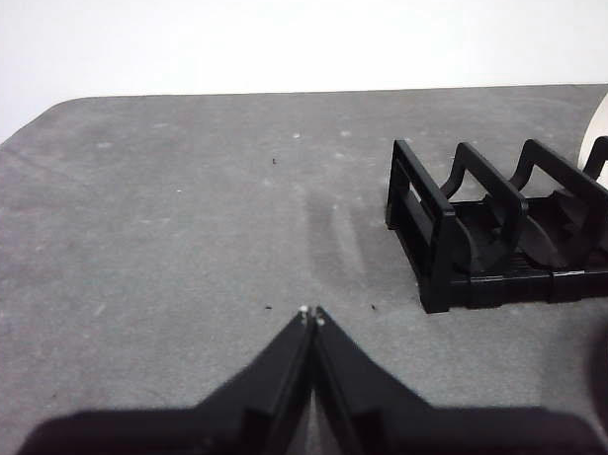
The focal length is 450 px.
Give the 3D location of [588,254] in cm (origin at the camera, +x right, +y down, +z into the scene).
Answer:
(18.5, 1.7, 29.0)

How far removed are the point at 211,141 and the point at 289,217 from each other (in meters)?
0.213

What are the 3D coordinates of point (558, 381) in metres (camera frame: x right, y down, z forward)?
(0.145, 0.088, 0.254)

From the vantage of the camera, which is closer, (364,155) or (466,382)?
(466,382)

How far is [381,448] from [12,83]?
852 millimetres

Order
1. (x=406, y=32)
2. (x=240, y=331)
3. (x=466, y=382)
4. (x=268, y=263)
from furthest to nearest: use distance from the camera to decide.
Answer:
1. (x=406, y=32)
2. (x=268, y=263)
3. (x=240, y=331)
4. (x=466, y=382)

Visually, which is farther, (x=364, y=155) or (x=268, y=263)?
(x=364, y=155)

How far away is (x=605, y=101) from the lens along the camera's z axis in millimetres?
388

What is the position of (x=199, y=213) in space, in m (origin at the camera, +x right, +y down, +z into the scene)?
(-0.097, -0.013, 0.417)

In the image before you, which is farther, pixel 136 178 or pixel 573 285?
pixel 136 178

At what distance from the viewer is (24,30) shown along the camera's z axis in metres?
0.681

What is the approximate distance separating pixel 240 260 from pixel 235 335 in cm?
8.1

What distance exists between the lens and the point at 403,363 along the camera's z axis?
267 millimetres

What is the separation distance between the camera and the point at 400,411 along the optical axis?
58 millimetres

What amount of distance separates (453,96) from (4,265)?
25.23 inches

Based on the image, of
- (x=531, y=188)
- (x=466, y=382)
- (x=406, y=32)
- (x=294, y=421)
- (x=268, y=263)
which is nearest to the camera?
(x=294, y=421)

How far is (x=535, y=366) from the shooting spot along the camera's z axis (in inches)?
10.34

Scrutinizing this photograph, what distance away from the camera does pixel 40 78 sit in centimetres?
71.9

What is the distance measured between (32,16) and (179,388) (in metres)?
0.669

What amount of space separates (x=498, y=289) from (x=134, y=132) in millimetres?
490

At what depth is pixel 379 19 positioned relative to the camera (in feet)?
2.308

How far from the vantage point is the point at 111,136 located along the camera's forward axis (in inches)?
23.12

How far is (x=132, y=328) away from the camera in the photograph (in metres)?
0.294
